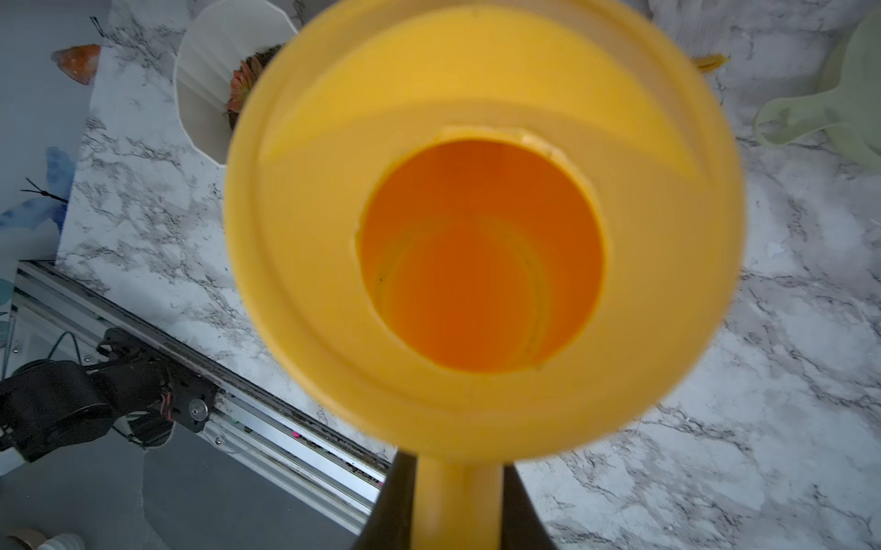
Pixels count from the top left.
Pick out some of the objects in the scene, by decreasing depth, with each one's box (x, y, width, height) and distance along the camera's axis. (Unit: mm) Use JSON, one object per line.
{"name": "succulent plant", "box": [227, 56, 36, 57], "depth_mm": 287}
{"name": "white plant pot", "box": [174, 0, 122, 166], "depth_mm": 284}

